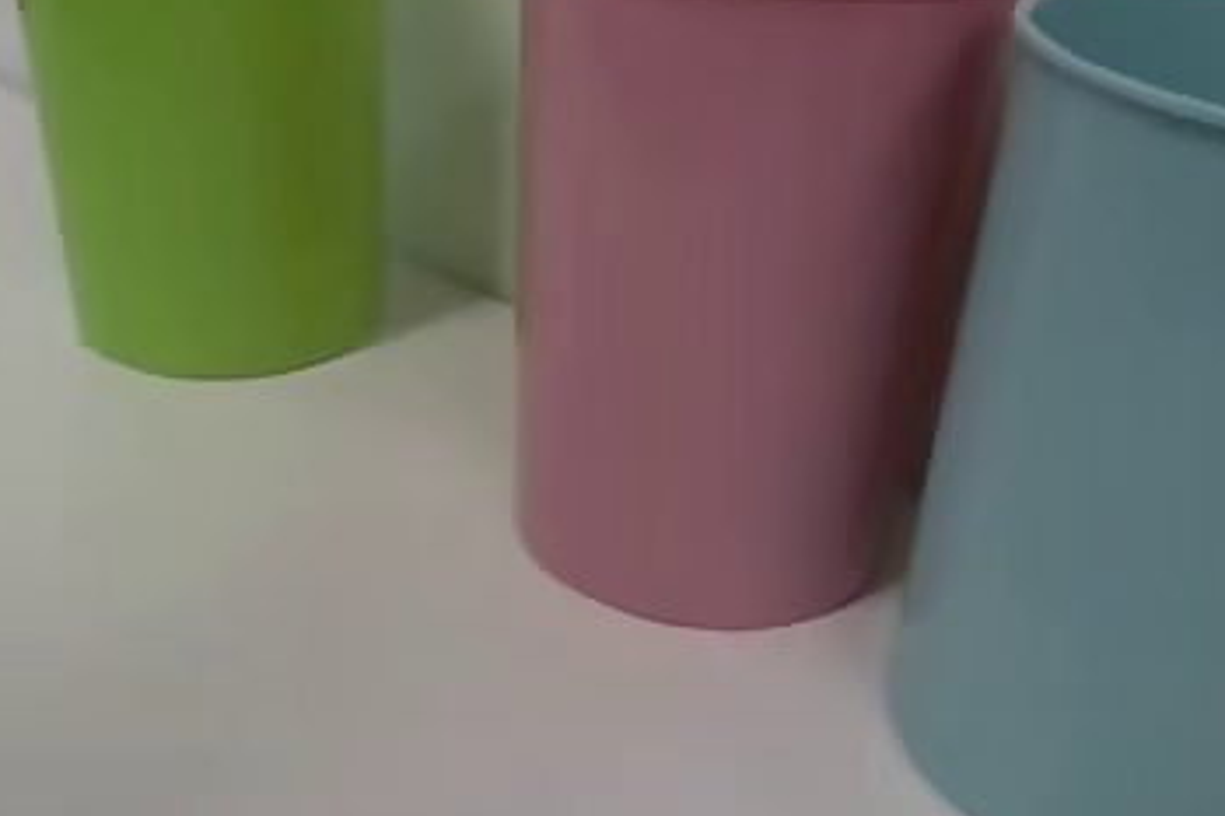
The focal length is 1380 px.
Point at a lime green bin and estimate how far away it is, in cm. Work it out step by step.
Location: (197, 71)
Opposite edges: (33, 84), (383, 84)
Span in the image = 383 - 33 = 350 px
Physical span ≈ 14.7 cm
Depth = focal length · physical span / span in the image = 1380 · 14.7 / 350 = 58.0 cm
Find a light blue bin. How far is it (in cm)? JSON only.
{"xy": [1216, 436], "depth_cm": 31.2}
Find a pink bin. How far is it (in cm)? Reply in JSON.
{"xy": [740, 239], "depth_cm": 40.6}
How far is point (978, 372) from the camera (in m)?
0.364
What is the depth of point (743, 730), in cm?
44.8
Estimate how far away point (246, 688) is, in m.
0.453
